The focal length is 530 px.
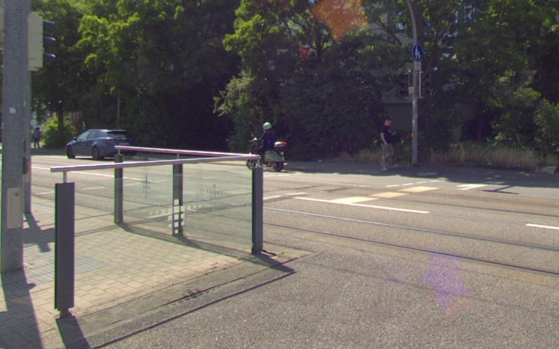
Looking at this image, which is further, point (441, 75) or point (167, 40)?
point (167, 40)

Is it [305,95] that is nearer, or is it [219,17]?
[305,95]

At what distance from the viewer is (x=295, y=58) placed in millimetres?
27779

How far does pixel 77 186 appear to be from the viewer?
11691mm

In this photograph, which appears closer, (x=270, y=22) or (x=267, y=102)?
(x=270, y=22)

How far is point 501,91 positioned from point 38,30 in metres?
31.7

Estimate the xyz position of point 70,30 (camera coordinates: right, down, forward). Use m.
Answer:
(-14.80, -9.99, 38.11)

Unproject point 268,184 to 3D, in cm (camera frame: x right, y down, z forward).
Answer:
(-21, 20, 1148)

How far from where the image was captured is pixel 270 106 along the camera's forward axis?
24.0 metres

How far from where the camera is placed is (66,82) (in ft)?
124

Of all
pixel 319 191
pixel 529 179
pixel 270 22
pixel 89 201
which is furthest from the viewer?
pixel 270 22

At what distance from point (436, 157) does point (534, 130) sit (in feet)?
14.0

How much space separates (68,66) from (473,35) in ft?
114

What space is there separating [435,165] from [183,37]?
18.6 metres

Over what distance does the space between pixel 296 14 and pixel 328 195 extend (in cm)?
1826

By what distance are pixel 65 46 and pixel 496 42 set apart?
30224mm

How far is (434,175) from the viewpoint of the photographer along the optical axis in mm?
15331

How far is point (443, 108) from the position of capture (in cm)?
1834

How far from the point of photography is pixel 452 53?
742 inches

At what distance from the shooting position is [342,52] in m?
19.9

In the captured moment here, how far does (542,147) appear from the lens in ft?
54.5

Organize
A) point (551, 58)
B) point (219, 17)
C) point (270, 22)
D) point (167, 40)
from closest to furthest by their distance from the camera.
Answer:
point (270, 22) < point (551, 58) < point (219, 17) < point (167, 40)

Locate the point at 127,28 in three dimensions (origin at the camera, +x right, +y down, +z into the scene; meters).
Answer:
(-8.34, -7.80, 29.15)
